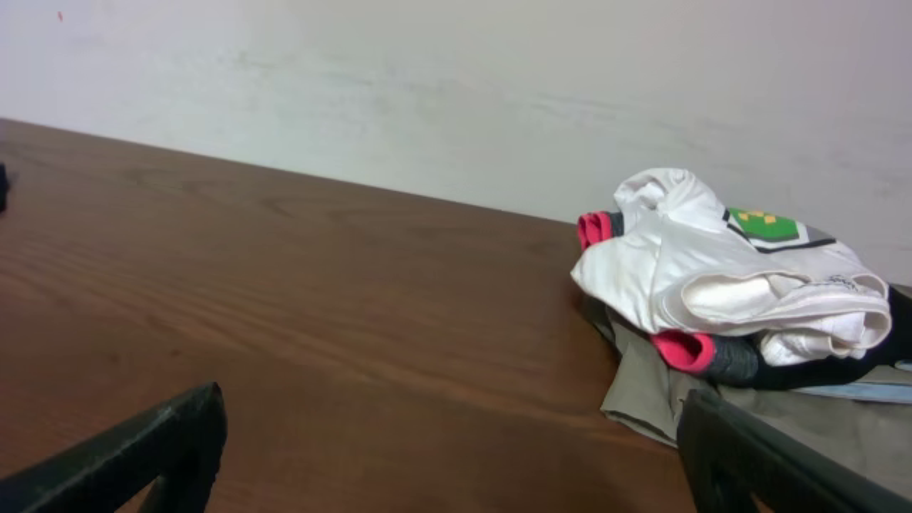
How far is the white garment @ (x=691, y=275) displaced sideways from the gripper fingers? Roughly is fine.
Right: 173 mm

Give the depth of the white garment relative to the camera. Roughly is fine.
Approximately 335 mm

Relative to the gripper, how far over to the left or right is the cloth @ (x=857, y=432)? Roughly is fine.
Right: 262 mm

how much further does the gripper need to advance to be level with the cloth @ (x=857, y=432)
Roughly is fine.
Approximately 153 mm

For pointing straight at the cloth @ (x=857, y=432), is the needed shift up or down in the camera frame?
Down

